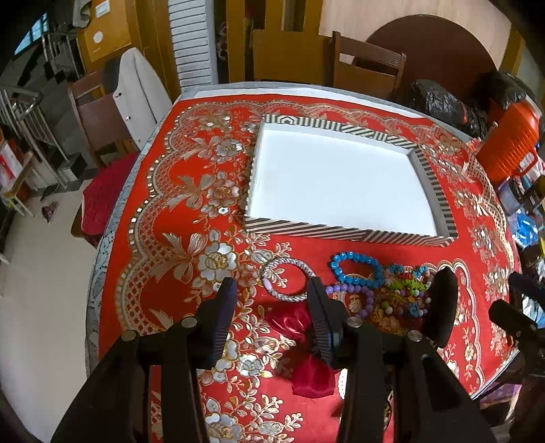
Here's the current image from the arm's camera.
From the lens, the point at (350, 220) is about 11 inches away.
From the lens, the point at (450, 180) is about 14 inches away.
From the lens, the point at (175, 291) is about 9 inches away.
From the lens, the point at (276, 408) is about 6 inches away.
